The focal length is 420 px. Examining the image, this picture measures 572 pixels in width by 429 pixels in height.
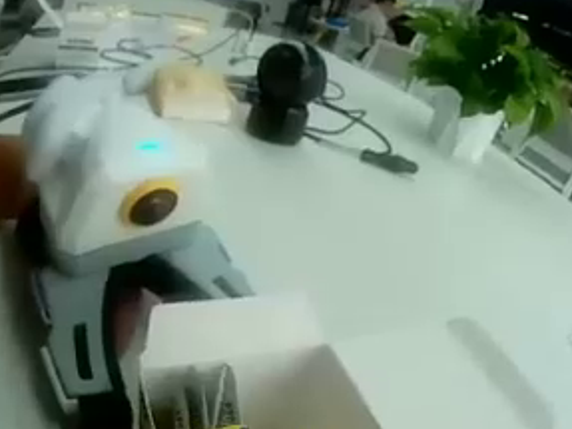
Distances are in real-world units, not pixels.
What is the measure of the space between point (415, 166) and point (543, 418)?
1.594ft

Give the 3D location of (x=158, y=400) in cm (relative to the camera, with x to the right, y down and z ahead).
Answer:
(-4.4, 6.4, 13.1)

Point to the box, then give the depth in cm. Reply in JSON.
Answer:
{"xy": [234, 340], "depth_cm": 14.8}

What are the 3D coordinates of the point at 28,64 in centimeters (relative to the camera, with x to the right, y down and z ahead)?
(-43.3, -25.7, 58.6)

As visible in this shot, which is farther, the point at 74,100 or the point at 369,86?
the point at 369,86

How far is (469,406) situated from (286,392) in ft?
0.255

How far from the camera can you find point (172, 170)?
0.547 ft

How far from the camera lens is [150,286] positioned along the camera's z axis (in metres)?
0.213

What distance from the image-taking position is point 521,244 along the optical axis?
1.734ft

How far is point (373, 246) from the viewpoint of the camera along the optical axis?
403 mm

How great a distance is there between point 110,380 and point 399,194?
1.489 feet

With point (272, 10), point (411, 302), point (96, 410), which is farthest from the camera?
point (272, 10)

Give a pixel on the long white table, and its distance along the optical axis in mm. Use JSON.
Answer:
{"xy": [523, 278], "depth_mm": 442}

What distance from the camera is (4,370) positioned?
0.582 ft

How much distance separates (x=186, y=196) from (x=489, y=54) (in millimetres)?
696

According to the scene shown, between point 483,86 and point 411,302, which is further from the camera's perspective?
point 483,86

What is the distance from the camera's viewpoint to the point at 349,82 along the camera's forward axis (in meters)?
1.183

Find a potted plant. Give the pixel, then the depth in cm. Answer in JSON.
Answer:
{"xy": [487, 68], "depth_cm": 67.4}

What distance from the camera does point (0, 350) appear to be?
18.6cm

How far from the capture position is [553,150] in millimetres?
2280
